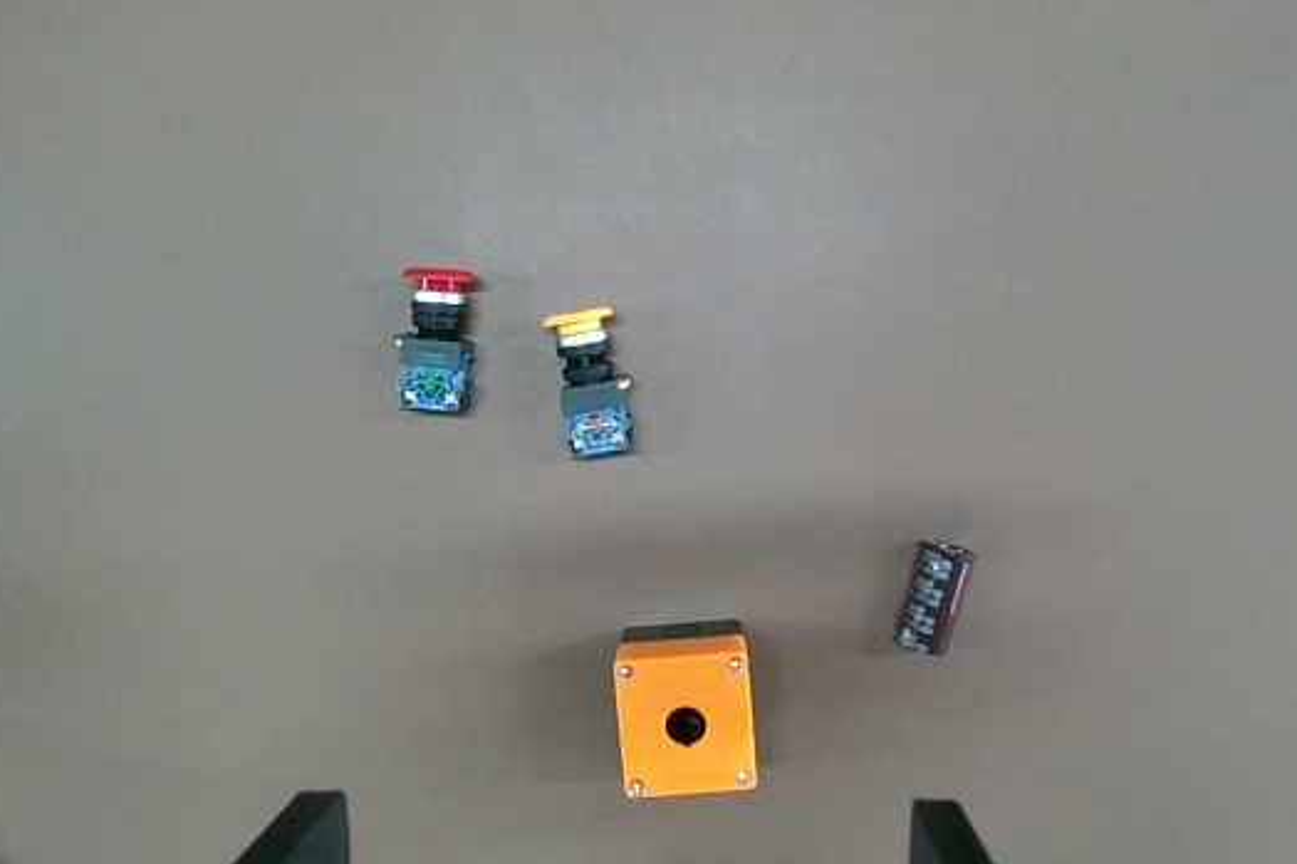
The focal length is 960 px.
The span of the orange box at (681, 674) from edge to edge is 7.1 cm.
